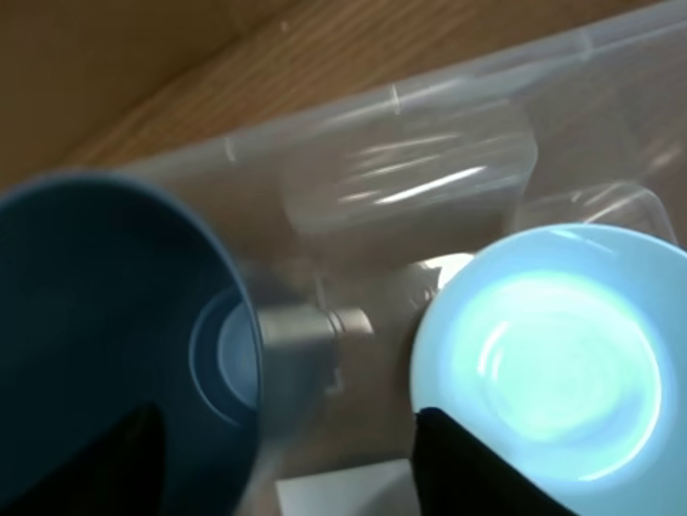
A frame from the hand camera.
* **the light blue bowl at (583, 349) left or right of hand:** Right
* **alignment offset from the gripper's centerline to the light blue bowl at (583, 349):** Right by 12.5 centimeters; down by 5.0 centimeters
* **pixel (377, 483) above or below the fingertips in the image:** Below
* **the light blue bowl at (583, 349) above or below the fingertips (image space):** Above
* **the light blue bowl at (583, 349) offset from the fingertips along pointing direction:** 9.1 centimeters
